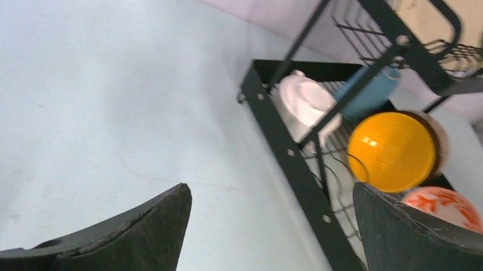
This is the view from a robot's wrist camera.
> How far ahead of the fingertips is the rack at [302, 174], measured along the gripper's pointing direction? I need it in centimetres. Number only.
12.5
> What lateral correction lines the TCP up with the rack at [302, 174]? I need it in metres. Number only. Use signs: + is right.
0.039
